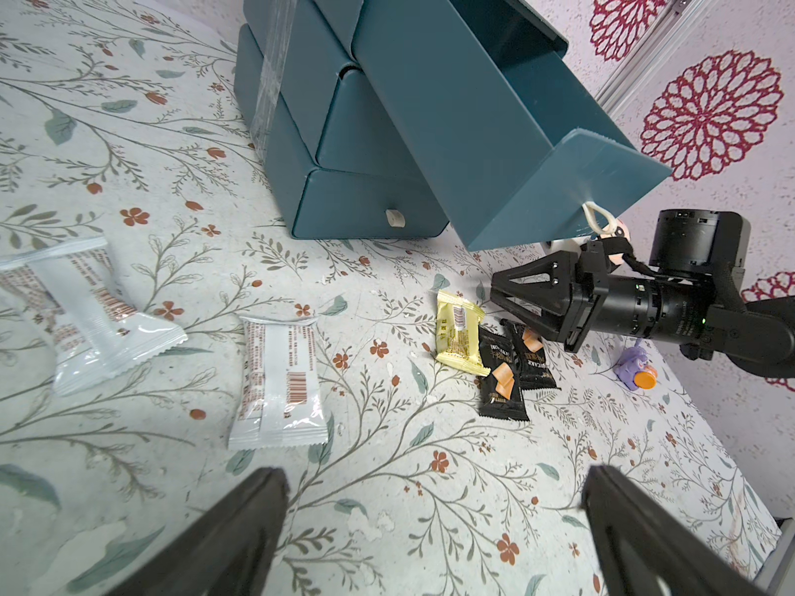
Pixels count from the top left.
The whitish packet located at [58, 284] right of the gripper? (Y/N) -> N
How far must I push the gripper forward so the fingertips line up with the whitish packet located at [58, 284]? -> 9.6 centimetres
